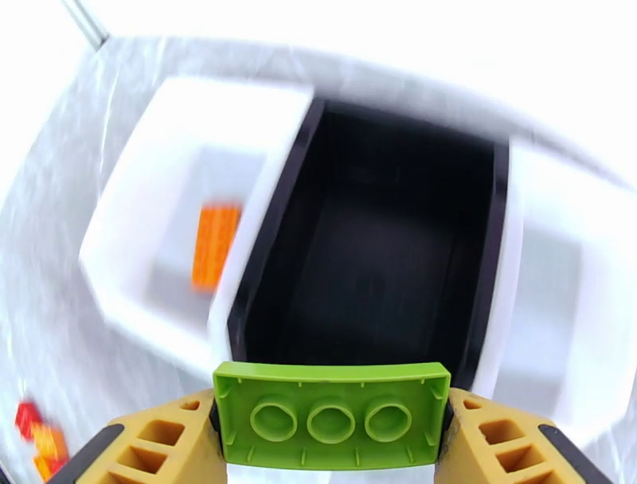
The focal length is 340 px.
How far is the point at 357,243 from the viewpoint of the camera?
0.770 feet

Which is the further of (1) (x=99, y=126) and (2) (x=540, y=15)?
(1) (x=99, y=126)

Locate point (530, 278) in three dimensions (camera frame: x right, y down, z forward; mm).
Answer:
(154, 25, 214)

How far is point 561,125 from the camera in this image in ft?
0.82

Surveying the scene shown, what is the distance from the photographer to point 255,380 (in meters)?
0.08

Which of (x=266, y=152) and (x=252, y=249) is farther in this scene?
(x=266, y=152)

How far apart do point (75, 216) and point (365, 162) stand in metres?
0.30

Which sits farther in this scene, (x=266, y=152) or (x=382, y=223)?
(x=266, y=152)

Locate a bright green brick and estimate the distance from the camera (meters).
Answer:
[330, 398], 0.077 meters

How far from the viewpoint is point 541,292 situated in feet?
0.69

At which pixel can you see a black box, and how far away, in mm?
[383, 240], 234 mm

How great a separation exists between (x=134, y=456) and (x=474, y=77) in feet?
1.16

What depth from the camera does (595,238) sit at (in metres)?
0.20

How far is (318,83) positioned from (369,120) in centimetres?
13.5

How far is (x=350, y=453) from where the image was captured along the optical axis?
0.258 ft

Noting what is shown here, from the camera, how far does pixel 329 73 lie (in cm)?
28.7

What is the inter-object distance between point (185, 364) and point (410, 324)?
168 mm

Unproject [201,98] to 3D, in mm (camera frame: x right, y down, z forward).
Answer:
(-88, -104, 208)

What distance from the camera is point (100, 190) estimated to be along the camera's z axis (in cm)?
28.2
